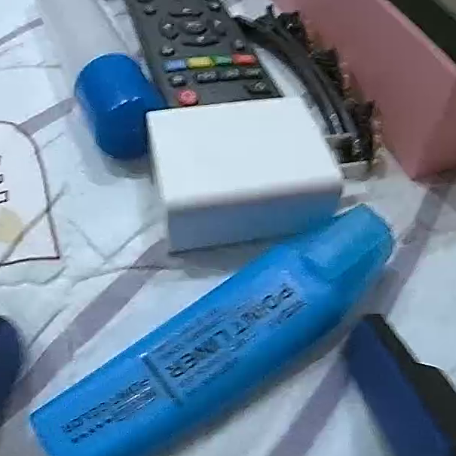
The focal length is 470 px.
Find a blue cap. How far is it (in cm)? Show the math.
Position in the image: (114, 94)
Endpoints: (88, 122), (155, 89)
Apparent size = √((155 - 88)² + (122 - 89)²) = 75 px
Actual size ≈ 2.4 cm
Depth = focal length · actual size / apparent size = 470 · 2.4 / 75 = 15.0 cm
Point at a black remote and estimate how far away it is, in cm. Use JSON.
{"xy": [198, 57], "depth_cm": 17.2}
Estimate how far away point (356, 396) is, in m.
0.102
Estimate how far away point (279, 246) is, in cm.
11.8
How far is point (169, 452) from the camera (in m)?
0.095
